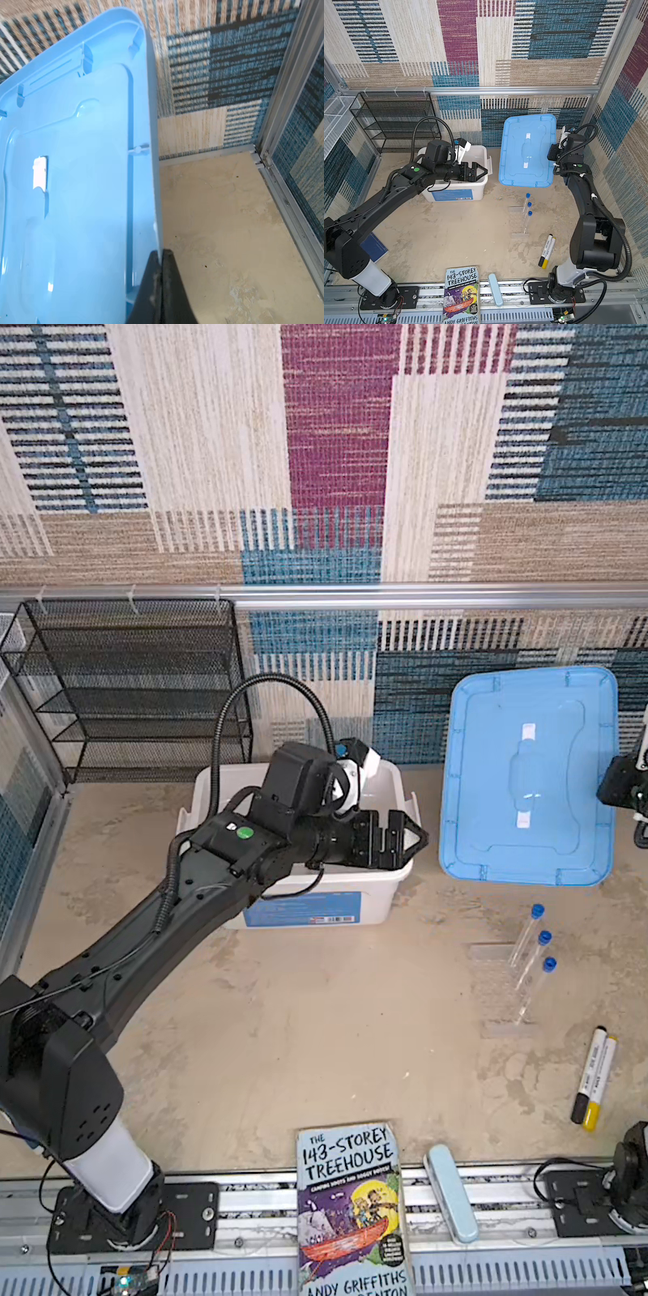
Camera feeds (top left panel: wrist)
* **the spot at (269, 208) depth:** 350 mm
* **camera depth of the spot at (108, 140):** 140 mm
* **the spot at (76, 88) depth value:** 167 mm
* **viewer distance to the spot at (318, 137):** 307 mm
* **the spot at (50, 34) observed depth:** 264 mm
* **range to the spot at (35, 175):** 178 mm
